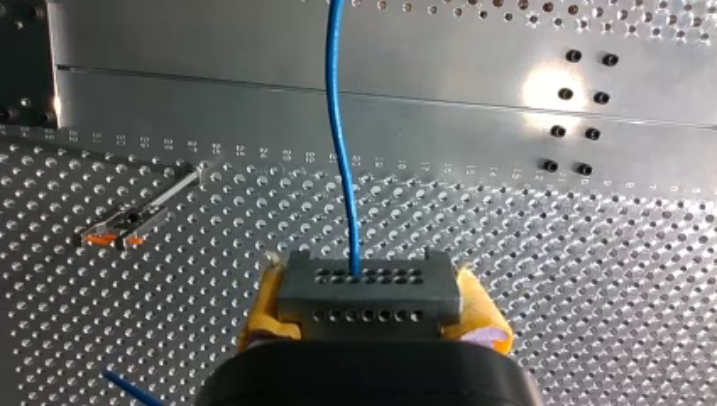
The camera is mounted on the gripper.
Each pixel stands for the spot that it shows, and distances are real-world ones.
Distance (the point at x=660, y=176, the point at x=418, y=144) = 212 mm
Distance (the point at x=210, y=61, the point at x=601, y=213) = 358 mm
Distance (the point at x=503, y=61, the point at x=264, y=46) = 191 mm
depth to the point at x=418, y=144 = 432 mm
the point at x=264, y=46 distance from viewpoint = 406 mm
